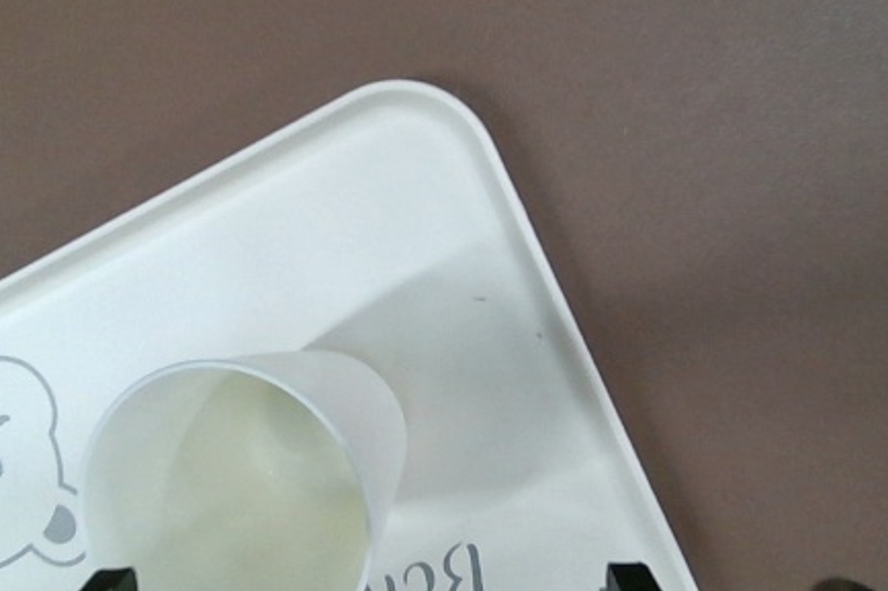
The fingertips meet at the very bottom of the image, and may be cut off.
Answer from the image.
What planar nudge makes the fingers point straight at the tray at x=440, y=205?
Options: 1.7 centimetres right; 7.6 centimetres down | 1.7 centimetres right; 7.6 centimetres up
1.7 centimetres right; 7.6 centimetres up
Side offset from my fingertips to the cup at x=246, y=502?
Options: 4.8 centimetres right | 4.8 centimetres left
4.8 centimetres left
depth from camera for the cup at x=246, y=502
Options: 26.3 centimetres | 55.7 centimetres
26.3 centimetres
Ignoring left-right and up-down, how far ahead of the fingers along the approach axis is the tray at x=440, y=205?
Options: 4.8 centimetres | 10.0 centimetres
10.0 centimetres
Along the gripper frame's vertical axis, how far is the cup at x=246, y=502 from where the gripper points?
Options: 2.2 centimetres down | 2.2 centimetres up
2.2 centimetres down
